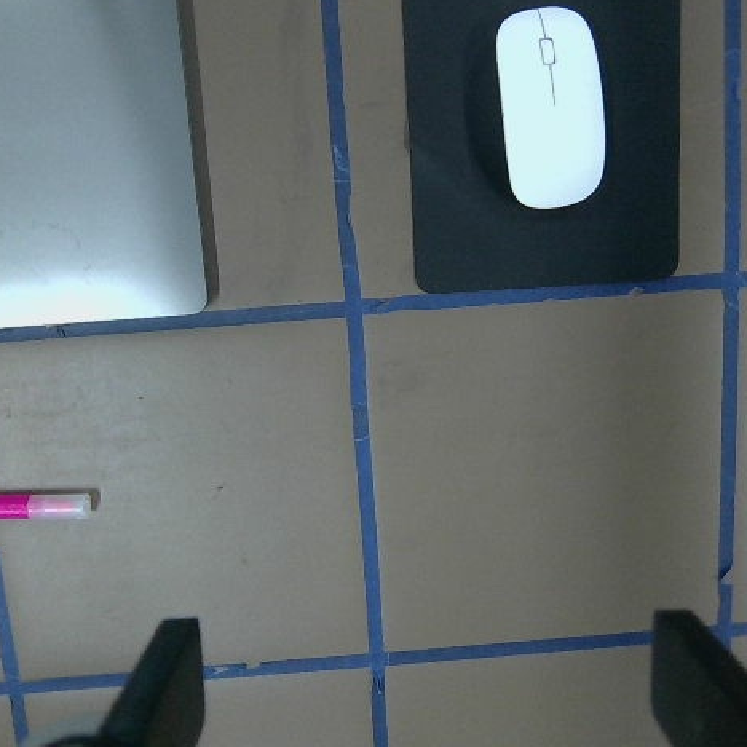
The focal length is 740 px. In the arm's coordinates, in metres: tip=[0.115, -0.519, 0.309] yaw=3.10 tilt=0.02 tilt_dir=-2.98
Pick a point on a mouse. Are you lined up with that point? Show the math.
Mouse: at (546, 56)
Where the gripper would land: (375, 402)
Error right in the picture: about 0.102 m
Error up in the picture: about 0.200 m
Picture right, in the arm's axes = (cos(yaw), sin(yaw)) = (cos(3.10), sin(3.10)) = (-0.999, 0.042)
Picture up, in the arm's axes = (-sin(yaw), cos(yaw)) = (-0.042, -0.999)
Move = error right * picture right + error up * picture up = 0.102 * (-0.999, 0.042) + 0.200 * (-0.042, -0.999) = (-0.110, -0.196) m
Target = tip + move = (0.115, -0.519) + (-0.110, -0.196) = (0.005, -0.715) m
Distance to move = sqrt((-0.110)^2 + (-0.196)^2) = 0.225 m
Lined up (within 0.02 m)? 0.225 >= 0.02, so no
